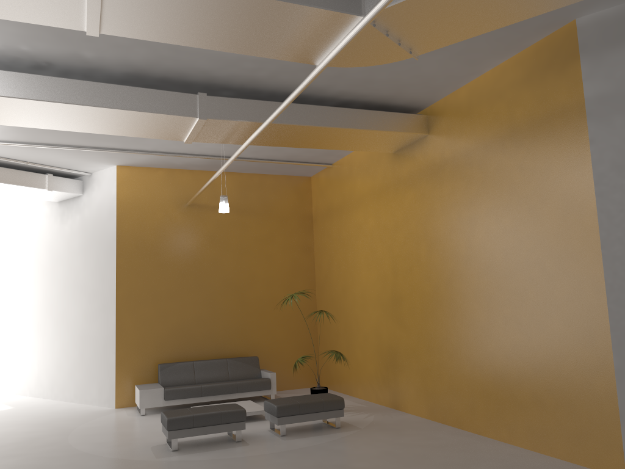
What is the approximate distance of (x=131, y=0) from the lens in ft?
13.8

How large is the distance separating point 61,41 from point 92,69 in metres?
0.66

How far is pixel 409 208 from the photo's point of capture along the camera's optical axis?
27.3ft

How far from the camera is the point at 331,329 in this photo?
10851 mm

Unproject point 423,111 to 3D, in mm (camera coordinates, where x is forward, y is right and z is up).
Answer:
(8000, 1646, 1818)

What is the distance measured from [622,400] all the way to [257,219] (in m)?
7.67

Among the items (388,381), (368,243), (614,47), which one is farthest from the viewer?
(368,243)

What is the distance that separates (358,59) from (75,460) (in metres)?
5.59

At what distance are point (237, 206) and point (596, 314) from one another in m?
7.43

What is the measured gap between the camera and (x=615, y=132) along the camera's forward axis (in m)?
5.25

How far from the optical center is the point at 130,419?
342 inches

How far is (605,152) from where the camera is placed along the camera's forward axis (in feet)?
17.3

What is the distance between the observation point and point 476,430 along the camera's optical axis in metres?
6.86

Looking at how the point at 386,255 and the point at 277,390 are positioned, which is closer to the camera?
the point at 386,255

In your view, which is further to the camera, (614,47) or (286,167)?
(286,167)

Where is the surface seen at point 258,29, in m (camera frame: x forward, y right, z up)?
(4.71, -0.47, 1.79)

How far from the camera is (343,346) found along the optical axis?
10342 mm

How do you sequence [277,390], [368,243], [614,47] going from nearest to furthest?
1. [614,47]
2. [368,243]
3. [277,390]

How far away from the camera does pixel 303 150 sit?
9.86 m

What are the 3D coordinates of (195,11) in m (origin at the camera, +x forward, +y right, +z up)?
(4.40, -0.95, 1.81)

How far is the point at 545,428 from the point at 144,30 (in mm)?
5644

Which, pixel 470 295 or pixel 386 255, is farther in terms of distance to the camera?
pixel 386 255

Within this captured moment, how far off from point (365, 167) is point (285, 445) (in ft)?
16.3
